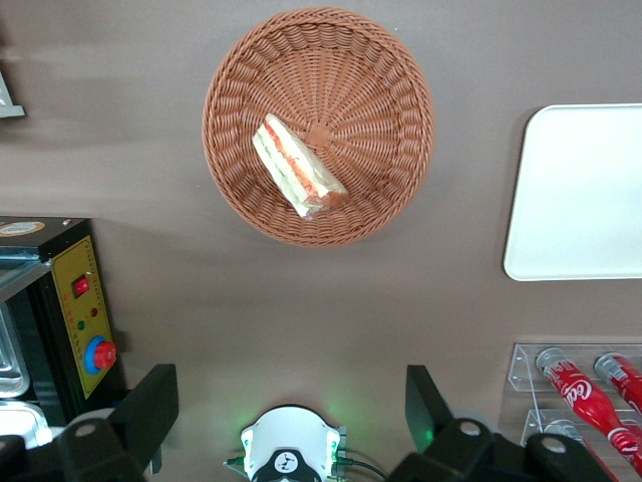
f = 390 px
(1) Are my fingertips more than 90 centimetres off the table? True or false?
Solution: False
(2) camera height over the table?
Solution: The camera is at 56.4 centimetres.
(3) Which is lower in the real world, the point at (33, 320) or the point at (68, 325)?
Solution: It's the point at (68, 325).
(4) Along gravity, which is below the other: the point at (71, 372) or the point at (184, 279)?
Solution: The point at (184, 279) is lower.
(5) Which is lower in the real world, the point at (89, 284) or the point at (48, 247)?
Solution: The point at (89, 284) is lower.
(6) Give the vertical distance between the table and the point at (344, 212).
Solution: It's 2.0 centimetres up.
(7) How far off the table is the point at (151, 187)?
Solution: It's 0.0 centimetres up.
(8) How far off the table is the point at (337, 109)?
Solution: It's 1.7 centimetres up.
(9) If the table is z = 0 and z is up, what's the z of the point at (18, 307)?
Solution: It's 13.3 centimetres up.
